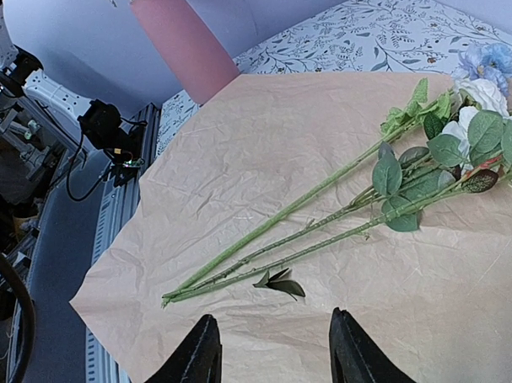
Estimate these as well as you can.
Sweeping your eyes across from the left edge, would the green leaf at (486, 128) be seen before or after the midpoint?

after

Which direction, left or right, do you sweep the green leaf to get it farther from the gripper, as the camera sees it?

right

